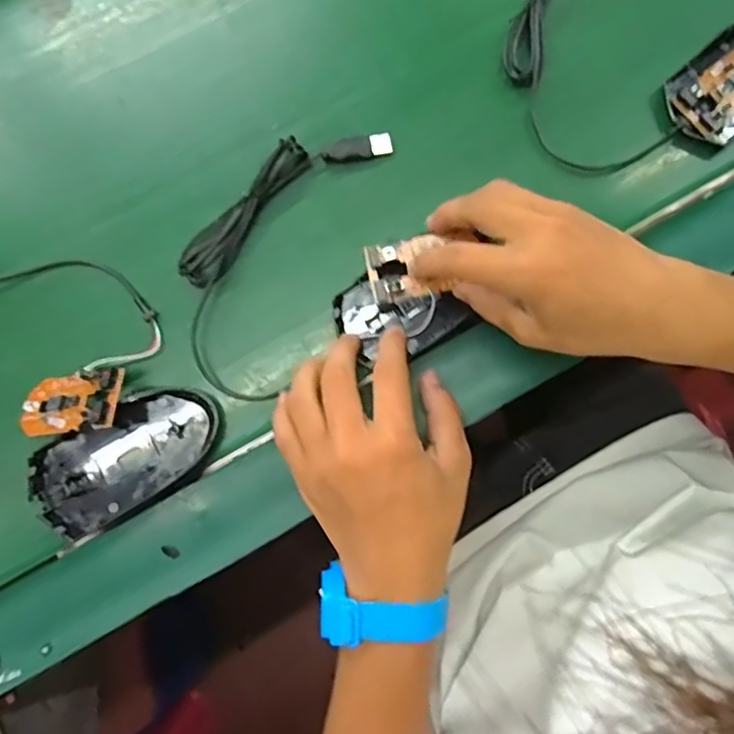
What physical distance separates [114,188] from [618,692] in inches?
19.60

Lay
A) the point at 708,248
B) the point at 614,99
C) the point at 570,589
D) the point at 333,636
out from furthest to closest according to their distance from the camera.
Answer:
the point at 614,99
the point at 570,589
the point at 708,248
the point at 333,636

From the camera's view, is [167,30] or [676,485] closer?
[167,30]

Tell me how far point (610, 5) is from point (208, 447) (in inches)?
19.95

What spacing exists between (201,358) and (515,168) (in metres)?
0.251

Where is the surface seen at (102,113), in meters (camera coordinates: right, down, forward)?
(-0.186, -0.180, 0.415)

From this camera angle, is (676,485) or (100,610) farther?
(676,485)

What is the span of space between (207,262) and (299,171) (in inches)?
3.37

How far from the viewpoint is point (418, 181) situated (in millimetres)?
410

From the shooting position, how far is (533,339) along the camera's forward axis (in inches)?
12.33

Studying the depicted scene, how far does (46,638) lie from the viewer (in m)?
0.370

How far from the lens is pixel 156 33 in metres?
0.403

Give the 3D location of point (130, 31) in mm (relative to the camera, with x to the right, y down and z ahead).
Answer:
(-164, -235, 403)

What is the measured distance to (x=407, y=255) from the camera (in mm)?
350

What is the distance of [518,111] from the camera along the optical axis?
1.281ft

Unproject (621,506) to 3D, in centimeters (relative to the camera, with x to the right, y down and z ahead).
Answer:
(20.4, 11.0, 46.4)

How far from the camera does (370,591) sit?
0.317 meters

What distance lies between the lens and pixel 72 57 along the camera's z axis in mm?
403

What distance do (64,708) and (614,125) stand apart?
0.697 meters

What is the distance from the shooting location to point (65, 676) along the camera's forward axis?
2.219 ft

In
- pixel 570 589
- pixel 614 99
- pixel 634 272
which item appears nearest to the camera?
pixel 634 272

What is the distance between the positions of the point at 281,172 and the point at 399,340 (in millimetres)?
140

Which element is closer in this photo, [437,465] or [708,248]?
[437,465]
